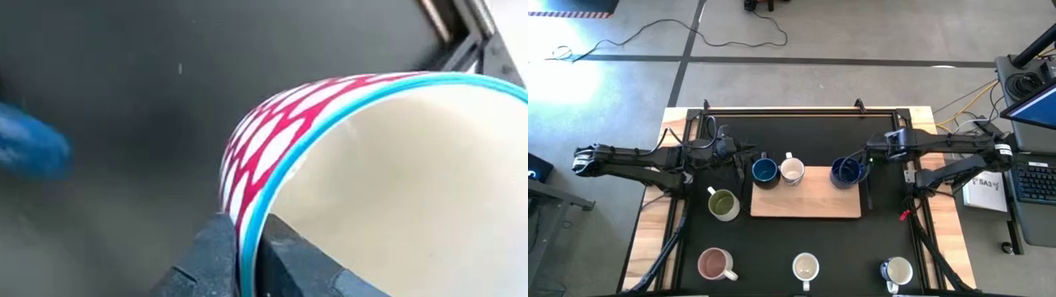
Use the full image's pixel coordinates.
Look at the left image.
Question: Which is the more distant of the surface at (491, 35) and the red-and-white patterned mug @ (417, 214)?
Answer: The surface at (491, 35)

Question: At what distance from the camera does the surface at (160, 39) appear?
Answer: 25.7cm

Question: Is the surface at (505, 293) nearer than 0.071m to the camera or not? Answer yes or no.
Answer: No

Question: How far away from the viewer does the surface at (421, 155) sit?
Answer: 14.4cm

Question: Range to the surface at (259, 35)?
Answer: 29.0cm

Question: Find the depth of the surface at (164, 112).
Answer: 26.0cm

